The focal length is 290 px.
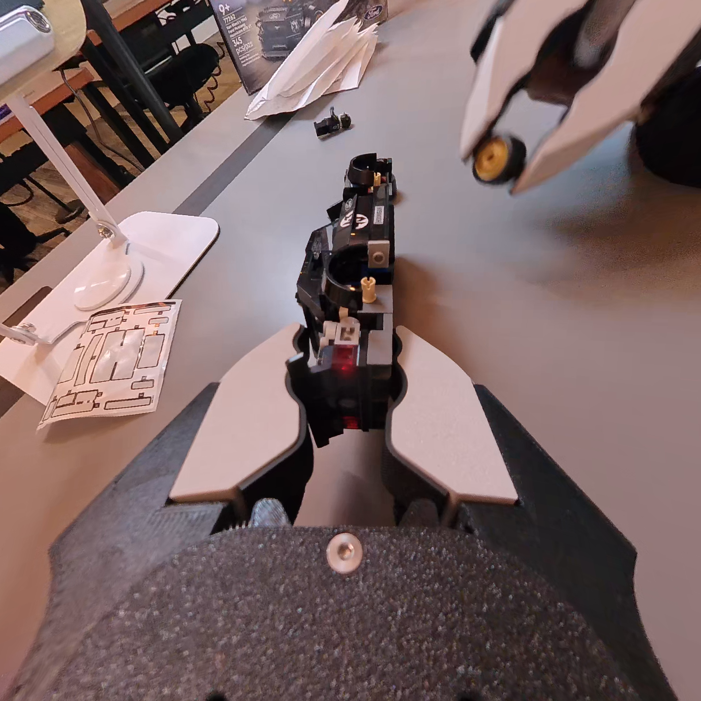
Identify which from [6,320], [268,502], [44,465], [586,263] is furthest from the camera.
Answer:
[6,320]

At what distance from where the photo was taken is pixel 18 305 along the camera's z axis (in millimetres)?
340

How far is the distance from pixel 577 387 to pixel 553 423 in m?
0.024

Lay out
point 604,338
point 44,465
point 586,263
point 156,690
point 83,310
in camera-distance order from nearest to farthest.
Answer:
point 156,690
point 604,338
point 586,263
point 44,465
point 83,310

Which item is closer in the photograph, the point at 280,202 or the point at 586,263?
the point at 586,263

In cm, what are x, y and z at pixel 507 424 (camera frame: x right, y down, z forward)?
(4.2, 2.0, 7.9)

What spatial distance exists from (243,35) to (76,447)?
0.569 meters

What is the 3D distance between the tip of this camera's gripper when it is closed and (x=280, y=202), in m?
0.233

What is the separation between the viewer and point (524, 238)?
8.20 inches

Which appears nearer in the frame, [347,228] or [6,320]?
[347,228]

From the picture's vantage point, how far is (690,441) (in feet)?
0.433

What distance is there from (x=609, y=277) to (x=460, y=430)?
0.176 m

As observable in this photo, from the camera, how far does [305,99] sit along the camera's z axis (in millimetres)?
372

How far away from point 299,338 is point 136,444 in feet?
0.566

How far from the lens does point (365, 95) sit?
0.377m

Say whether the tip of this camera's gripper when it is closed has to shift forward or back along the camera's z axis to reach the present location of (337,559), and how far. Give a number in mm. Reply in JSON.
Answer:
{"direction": "back", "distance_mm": 93}

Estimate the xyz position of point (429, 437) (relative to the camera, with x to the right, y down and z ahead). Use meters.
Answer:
(0.020, 0.022, 0.075)

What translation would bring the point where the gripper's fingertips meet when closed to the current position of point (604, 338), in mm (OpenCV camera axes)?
(141, 3, 19)

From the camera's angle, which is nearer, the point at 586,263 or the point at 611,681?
the point at 611,681

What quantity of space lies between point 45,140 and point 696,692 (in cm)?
49.2

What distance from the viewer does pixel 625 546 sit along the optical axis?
4.58 inches

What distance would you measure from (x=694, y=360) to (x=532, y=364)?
0.072 meters

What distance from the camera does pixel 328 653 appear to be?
39 mm

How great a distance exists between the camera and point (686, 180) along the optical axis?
0.633ft

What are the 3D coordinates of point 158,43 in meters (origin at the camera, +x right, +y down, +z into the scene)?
(-0.915, -1.462, 1.400)

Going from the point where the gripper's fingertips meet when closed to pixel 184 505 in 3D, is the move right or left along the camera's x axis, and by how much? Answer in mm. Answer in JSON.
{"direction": "left", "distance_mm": 32}

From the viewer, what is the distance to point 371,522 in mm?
148
